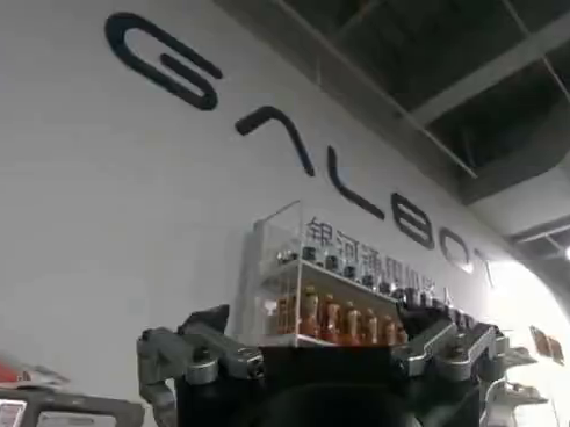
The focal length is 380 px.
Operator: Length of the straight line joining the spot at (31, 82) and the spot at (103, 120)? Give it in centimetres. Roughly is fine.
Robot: 13 centimetres or so.
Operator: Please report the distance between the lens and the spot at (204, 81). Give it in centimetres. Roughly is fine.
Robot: Its depth is about 94 centimetres.
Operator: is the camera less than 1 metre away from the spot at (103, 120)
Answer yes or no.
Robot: Yes
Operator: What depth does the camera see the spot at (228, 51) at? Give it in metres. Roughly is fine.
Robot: Its depth is about 1.06 metres.
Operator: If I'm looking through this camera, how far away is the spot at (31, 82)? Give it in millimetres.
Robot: I'd estimate 649 millimetres.
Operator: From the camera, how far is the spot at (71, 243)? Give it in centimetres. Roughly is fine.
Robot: Looks like 57 centimetres.
